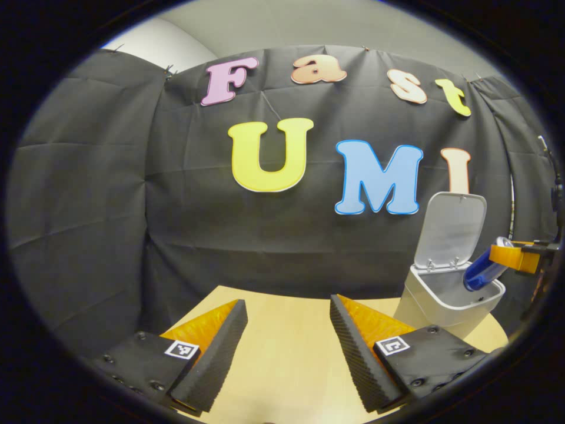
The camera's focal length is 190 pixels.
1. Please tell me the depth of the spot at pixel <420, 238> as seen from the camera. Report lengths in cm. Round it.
Roughly 35 cm
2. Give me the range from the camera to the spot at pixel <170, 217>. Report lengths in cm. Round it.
Roughly 86 cm
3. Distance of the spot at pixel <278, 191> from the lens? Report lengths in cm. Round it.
Roughly 77 cm
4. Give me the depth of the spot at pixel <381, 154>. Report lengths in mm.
Roughly 675 mm
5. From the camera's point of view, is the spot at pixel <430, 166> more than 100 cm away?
No
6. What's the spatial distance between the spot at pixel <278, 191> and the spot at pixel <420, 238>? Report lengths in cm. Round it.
Roughly 56 cm
